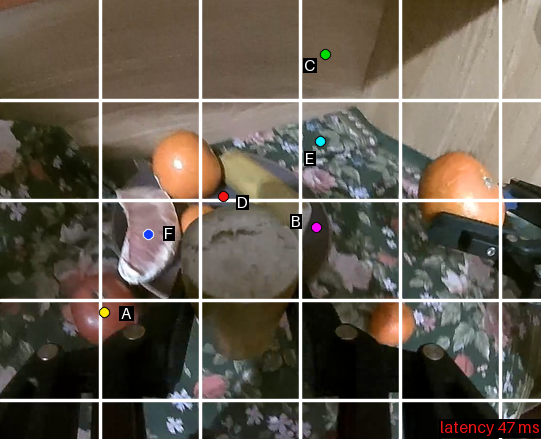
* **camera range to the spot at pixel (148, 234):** 204 mm
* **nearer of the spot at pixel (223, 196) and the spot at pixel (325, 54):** the spot at pixel (223, 196)
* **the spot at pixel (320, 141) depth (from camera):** 400 mm
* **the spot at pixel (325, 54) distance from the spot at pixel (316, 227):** 261 mm
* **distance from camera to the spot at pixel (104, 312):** 153 mm
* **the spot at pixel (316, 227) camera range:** 272 mm
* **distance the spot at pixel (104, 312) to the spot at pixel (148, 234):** 70 mm
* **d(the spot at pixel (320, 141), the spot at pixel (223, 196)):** 184 mm
